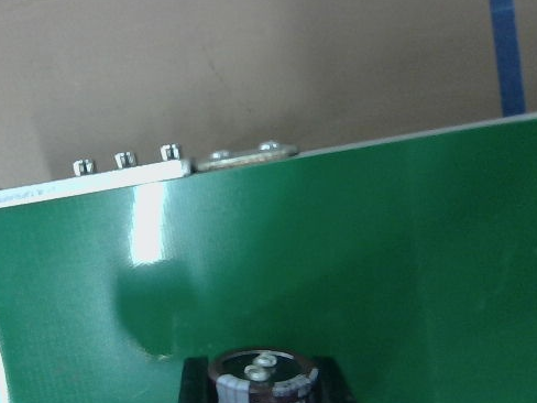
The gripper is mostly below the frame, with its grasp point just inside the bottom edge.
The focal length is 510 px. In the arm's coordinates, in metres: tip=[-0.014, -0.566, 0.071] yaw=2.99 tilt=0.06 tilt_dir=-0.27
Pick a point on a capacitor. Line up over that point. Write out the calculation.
Capacitor: pixel (262, 401)
Where the gripper would land: (258, 389)
Error right in the picture ≈ 0.000 m
Error up in the picture ≈ 0.010 m (as if seen from straight overhead; perspective puts the point's pixel below the landing spot)
Picture right, in the arm's axes = (cos(yaw), sin(yaw)) = (cos(2.99), sin(2.99)) = (-0.989, 0.151)
Picture up, in the arm's axes = (-sin(yaw), cos(yaw)) = (-0.151, -0.989)
Move = error right × picture right + error up × picture up = 0.000 × (-0.989, 0.151) + 0.010 × (-0.151, -0.989) = (-0.002, -0.010) m
New position = tip + move = (-0.014, -0.566) + (-0.002, -0.010) = (-0.016, -0.576) m
Length of the move = √((-0.002)² + (-0.010)²) = 0.010 m
Lined up to begin with (within 0.02 m)? 0.010 < 0.02, so yes
